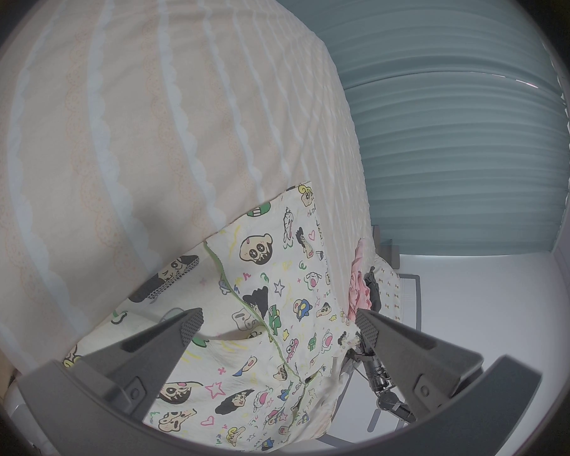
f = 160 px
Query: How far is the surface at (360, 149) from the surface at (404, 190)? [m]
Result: Approx. 0.523 m.
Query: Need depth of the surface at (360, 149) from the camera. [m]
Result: Approx. 1.220 m.
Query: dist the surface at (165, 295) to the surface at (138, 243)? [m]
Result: Approx. 0.049 m.
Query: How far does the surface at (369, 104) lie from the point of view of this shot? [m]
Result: Approx. 0.973 m.
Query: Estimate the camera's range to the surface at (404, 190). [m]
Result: Approx. 1.231 m.
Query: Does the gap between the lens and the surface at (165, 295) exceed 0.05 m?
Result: Yes.
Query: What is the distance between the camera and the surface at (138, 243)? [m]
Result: Approx. 0.100 m.
